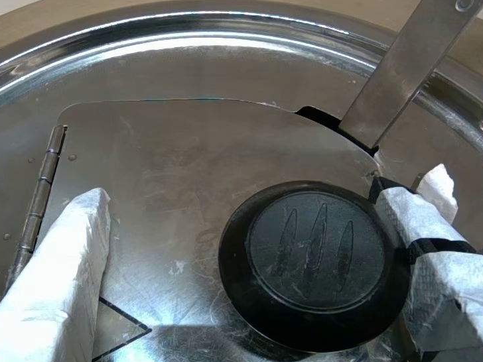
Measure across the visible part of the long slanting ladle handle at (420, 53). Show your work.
True size: about 1.4 cm
Edges: (397, 35), (437, 66)
Apparent size = sqrt((437 - 397)^2 + (66 - 35)^2) = 51 px
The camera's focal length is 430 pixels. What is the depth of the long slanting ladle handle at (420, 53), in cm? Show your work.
Distance = focal length * true size / apparent size = 430 * 1.4 / 51 = 11.8 cm
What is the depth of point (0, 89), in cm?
15.2
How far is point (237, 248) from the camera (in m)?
0.096
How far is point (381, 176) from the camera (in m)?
0.128
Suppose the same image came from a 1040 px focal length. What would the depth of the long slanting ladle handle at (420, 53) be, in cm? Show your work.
Distance = focal length * true size / apparent size = 1040 * 1.4 / 51 = 28.5 cm
